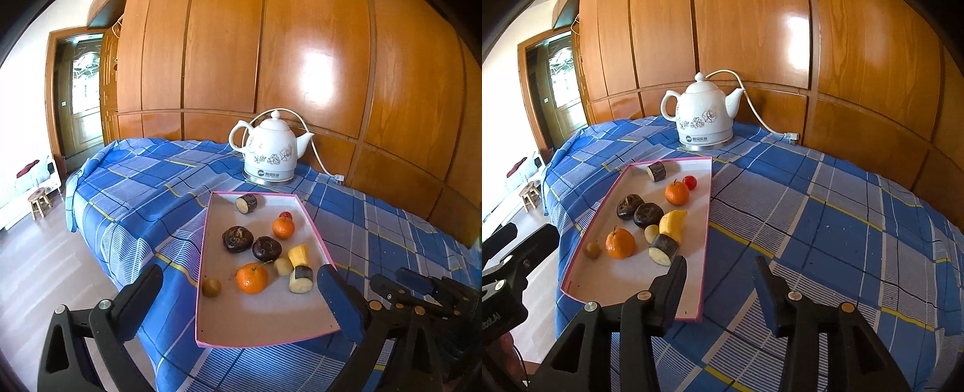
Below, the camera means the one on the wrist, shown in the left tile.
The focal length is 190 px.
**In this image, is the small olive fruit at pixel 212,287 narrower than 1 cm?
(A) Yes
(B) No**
(B)

